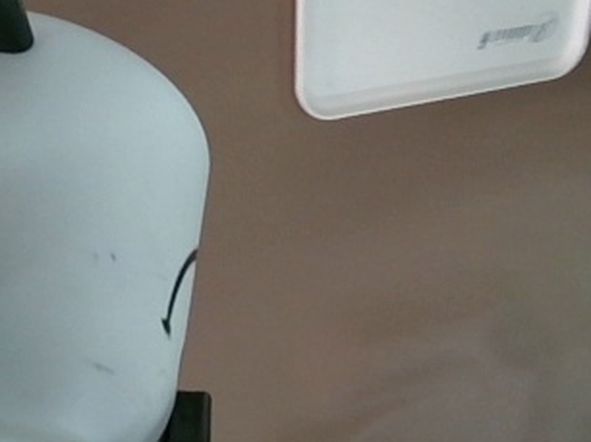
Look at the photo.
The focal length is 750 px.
Input: How far away from the viewer does the spot at pixel (56, 80) sit?
Output: 13.9 cm
Input: Please compute the straight-line distance between the spot at pixel (24, 379) and the spot at pixel (385, 122).
Output: 58.5 cm
Input: Need to know the nearer one: the spot at pixel (24, 379) or the spot at pixel (528, 91).
Output: The spot at pixel (24, 379)
Input: Determine the distance from the spot at pixel (56, 80) to the spot at pixel (132, 143).
Output: 1.9 cm
